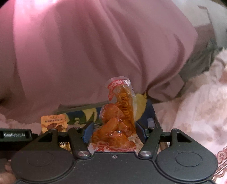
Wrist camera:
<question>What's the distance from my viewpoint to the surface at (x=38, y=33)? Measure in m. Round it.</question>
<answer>0.34 m</answer>
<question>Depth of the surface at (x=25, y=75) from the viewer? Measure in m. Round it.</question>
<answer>0.42 m</answer>
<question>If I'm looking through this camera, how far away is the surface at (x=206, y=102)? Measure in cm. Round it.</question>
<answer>20 cm</answer>
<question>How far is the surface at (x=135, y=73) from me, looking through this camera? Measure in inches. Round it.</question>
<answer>13 in</answer>
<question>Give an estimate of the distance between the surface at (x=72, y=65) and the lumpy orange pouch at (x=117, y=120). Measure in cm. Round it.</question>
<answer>39 cm</answer>
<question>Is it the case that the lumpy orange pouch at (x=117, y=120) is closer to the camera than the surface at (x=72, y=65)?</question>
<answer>yes</answer>
